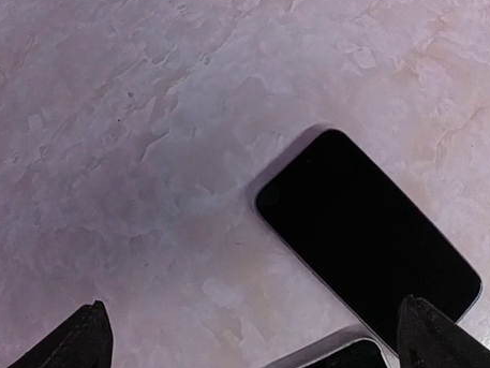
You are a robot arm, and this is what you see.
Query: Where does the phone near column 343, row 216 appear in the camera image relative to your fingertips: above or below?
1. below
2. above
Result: 2
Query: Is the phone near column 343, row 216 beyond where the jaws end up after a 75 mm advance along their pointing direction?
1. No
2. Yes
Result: 2
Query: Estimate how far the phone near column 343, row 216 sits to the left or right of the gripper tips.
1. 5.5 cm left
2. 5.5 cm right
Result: 2
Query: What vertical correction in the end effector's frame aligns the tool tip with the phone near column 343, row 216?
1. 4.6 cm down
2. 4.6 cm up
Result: 1
